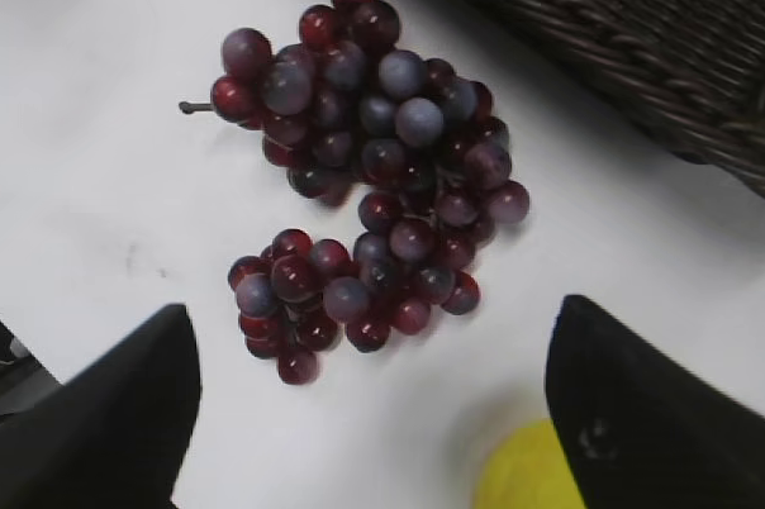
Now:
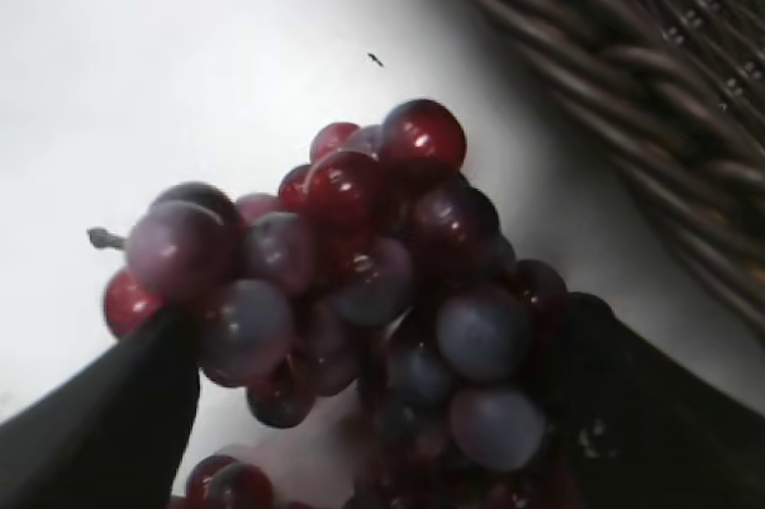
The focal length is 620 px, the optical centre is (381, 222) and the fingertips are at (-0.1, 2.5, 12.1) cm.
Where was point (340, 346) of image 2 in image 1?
[337, 115]
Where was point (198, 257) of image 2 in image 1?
[257, 48]
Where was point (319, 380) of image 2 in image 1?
[330, 155]
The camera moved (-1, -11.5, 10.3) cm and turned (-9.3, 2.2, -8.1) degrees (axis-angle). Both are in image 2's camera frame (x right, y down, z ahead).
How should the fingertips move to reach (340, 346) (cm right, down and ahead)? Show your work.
Same point in image 1: (337, 115)
Lens distortion: small
With the camera's turn undone = (337, 115) rotated by (9.3, -2.2, 8.1) degrees = (334, 0)
Disparity in y = 0 − 346 = -346 px
Pixels from centre = 0 − 222 = -222 px
Depth = (focal length × move down − pixels from centre × move ahead) / disparity = (620 × (-11.5) − (-222) × 10.3) / (-346) = (-7130 − (-2286.6)) / (-346) = -4843.4 / (-346) = 14.0 cm
Right of the camera = (x − centre x) × depth / focal length = (340 − 381) × 14.0 / 620 = -0.9 cm
Down from the camera = (y − centre y) × depth / focal length = (346 − 222) × 14.0 / 620 = 2.8 cm
From the fingertips = (right, down, depth) − fingertips = (-0.9, 2.8, 14.0) − (-0.1, 2.5, 12.1) = (-0.8, 0.3, 1.9) cm
Between the fingers? no
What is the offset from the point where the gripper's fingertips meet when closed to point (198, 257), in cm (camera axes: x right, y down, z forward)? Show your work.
Same point in image 1: (257, 48)
Lens distortion: small
With the camera's turn undone = (257, 48) rotated by (9.3, -2.2, 8.1) degrees = (258, -88)
Disparity in y = -88 − 257 = -345 px
Pixels from centre = -88 − 222 = -310 px
Depth = (focal length × move down − pixels from centre × move ahead) / disparity = (620 × (-11.5) − (-310) × 10.3) / (-345) = (-7130 − (-3193)) / (-345) = -3937 / (-345) = 11.4 cm
Right of the camera = (x − centre x) × depth / focal length = (198 − 381) × 11.4 / 620 = -3.4 cm
Down from the camera = (y − centre y) × depth / focal length = (257 − 222) × 11.4 / 620 = 0.6 cm
From the fingertips = (right, down, depth) − fingertips = (-3.4, 0.6, 11.4) − (-0.1, 2.5, 12.1) = (-3.3, -1.9, -0.7) cm
Between the fingers? no
